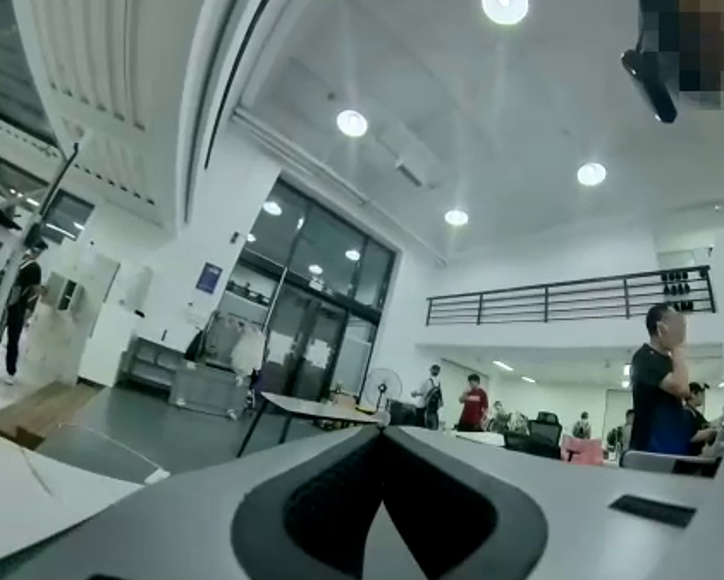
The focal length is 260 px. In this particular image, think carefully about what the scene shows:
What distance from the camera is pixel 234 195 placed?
13.681 ft

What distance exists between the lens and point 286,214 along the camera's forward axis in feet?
16.66

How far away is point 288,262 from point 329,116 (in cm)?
294.2

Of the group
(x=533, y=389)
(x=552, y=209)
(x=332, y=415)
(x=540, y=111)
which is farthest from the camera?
(x=533, y=389)

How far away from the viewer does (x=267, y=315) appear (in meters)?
4.56

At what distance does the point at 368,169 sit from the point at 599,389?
7799 mm

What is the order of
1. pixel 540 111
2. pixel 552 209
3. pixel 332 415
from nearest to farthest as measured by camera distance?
1. pixel 332 415
2. pixel 540 111
3. pixel 552 209

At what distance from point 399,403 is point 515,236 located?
480.8 centimetres

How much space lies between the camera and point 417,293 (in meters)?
6.71

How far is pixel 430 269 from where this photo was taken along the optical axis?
281.98 inches

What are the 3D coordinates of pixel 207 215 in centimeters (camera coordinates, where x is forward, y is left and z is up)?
(386.4, 252.0, 121.2)

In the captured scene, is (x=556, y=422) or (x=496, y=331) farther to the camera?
(x=496, y=331)

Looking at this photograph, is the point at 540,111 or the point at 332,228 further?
the point at 332,228

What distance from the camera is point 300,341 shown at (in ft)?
16.25

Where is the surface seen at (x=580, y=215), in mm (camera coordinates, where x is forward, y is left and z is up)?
(4434, -4649, 1644)

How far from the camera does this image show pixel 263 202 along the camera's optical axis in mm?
4480

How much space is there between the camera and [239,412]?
3.47 meters

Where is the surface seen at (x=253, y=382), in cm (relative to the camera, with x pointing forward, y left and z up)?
(386.2, 173.7, -146.6)

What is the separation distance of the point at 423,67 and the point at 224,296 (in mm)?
4891

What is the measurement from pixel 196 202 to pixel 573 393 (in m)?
9.28

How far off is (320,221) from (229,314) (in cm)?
273.7

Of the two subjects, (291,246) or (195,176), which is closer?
(195,176)

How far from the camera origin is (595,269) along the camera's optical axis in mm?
3864
